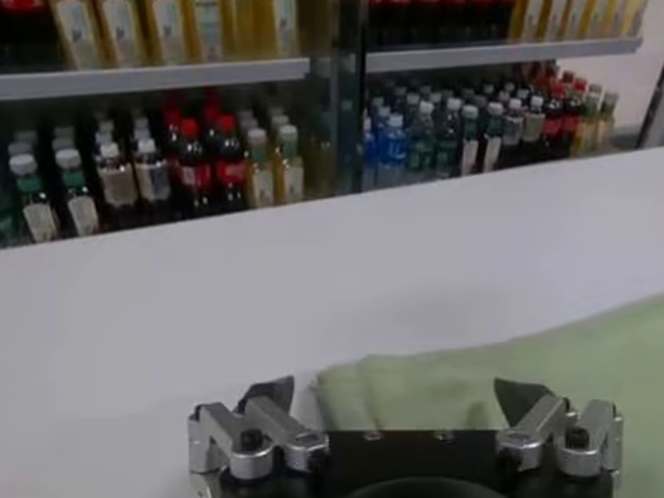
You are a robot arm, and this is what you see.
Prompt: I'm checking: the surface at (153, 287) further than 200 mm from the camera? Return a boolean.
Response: True

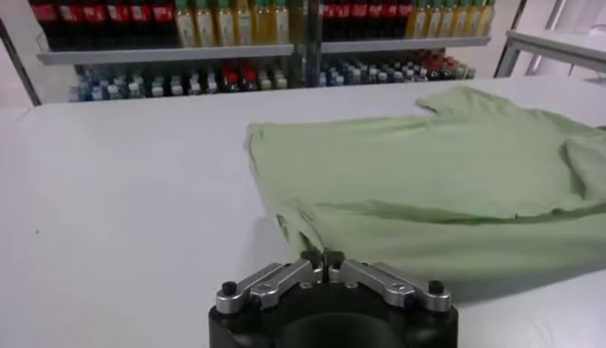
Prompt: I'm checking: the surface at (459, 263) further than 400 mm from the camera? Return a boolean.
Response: False

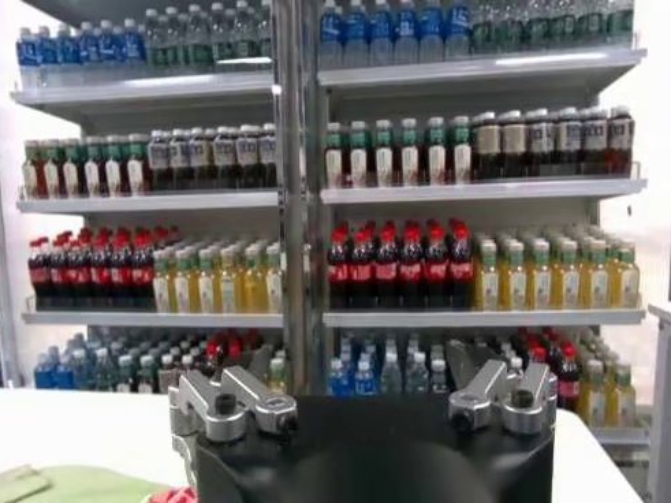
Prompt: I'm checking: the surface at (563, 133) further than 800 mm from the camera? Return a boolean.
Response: True

